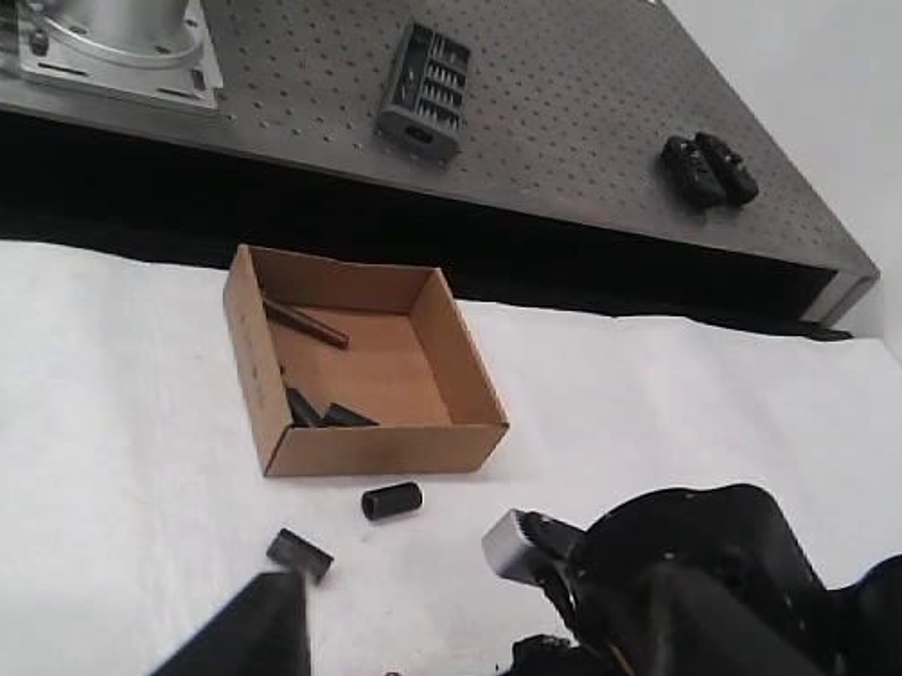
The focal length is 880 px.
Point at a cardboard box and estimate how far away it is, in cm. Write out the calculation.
Location: (408, 369)
Endpoints: (237, 362), (478, 356)
Apparent size = sqrt((478 - 237)**2 + (362 - 356)**2) = 241 px
Physical size ~ 15.7 cm
Distance = focal length * physical size / apparent size = 880 * 15.7 / 241 = 57.3 cm
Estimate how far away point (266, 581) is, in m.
0.11
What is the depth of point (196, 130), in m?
0.62
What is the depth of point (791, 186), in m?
1.04
